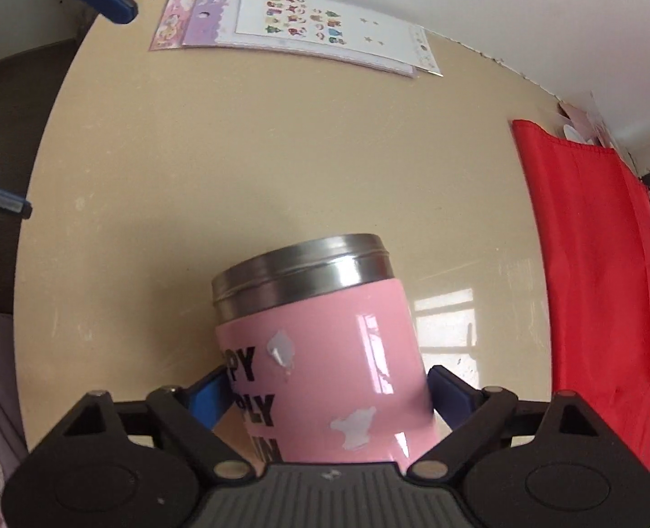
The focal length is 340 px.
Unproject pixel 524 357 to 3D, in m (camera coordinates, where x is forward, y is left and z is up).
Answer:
(0.234, -0.163, -0.074)

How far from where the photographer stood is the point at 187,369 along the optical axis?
16.0cm

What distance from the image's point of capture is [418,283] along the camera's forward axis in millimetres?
214

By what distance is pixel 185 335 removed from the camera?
164 mm

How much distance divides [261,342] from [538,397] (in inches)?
10.19

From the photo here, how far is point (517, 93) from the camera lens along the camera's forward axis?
31.6 cm

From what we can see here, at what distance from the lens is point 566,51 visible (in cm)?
27.7

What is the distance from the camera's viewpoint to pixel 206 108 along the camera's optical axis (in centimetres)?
19.3

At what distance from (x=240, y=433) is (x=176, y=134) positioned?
0.176m

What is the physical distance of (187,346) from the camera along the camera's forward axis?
6.42 inches

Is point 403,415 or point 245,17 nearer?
point 403,415

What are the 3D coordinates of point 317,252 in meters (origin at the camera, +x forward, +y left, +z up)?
(0.102, 0.002, 0.003)

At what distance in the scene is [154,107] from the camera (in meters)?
0.182

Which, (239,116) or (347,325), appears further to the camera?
(239,116)

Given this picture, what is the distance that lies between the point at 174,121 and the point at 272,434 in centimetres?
18.5

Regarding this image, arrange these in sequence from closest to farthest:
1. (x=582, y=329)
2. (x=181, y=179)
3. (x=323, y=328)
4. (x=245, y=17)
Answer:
1. (x=323, y=328)
2. (x=181, y=179)
3. (x=245, y=17)
4. (x=582, y=329)

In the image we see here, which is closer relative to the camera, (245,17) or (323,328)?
(323,328)

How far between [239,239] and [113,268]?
74mm

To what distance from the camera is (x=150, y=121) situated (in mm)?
179

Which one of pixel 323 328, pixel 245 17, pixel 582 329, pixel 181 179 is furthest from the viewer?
pixel 582 329

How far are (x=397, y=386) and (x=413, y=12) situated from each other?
1.131ft

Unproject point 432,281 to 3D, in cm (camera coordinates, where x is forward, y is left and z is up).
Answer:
(21.8, -7.2, -1.1)

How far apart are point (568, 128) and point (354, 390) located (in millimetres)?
444
